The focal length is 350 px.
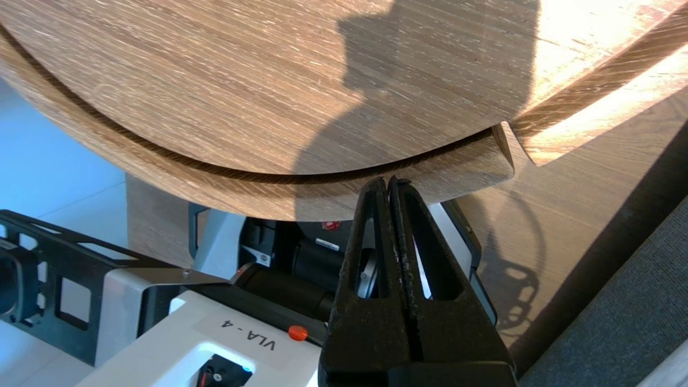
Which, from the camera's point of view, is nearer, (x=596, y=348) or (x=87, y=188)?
(x=596, y=348)

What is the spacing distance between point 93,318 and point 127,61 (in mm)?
393

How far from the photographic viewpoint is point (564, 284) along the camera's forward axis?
744mm

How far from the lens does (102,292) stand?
1.353ft

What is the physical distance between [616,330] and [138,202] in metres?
1.207

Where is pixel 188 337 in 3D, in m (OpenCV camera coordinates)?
(-0.155, 0.142, 0.341)

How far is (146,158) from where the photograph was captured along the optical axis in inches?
7.62

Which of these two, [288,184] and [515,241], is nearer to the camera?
[288,184]

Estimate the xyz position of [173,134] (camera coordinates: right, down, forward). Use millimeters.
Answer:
(-91, -31, 182)

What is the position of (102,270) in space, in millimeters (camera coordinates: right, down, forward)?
(-289, 91, 410)

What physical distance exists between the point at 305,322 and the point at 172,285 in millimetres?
164

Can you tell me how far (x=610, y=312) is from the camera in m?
0.570

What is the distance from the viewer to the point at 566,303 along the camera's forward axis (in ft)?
2.469

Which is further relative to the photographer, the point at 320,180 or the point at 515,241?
the point at 515,241

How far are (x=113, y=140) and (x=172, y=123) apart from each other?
0.043m

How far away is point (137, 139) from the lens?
19.3 cm

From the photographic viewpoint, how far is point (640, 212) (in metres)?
0.656

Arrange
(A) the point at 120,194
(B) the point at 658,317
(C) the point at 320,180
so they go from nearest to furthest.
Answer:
(C) the point at 320,180 < (B) the point at 658,317 < (A) the point at 120,194

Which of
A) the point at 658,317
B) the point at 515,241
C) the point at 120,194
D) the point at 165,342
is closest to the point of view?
the point at 165,342

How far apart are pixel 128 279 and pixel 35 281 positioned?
0.499 feet

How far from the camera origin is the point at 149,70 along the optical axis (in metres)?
0.172

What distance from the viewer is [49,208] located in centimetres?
85.3

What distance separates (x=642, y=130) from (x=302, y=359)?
0.695 m
